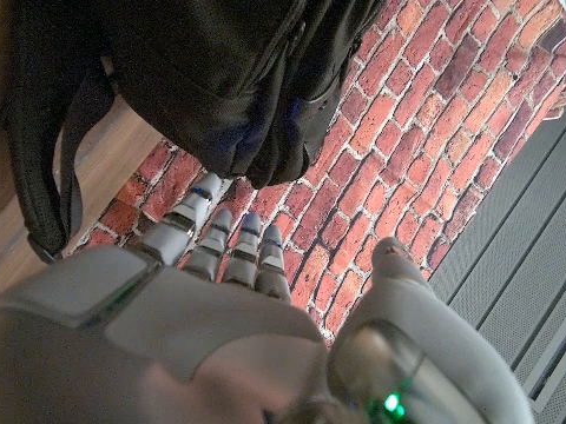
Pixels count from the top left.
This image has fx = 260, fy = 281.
So how far is the spot at pixel [289, 139] from the spot at pixel [449, 185]? In inches, please.
31.2

Say the depth of the spot at pixel [107, 95]. In inches, please.
8.8

Is the spot at pixel [368, 34] more remote from the camera than the spot at pixel [548, 17]? Answer yes or no.
No

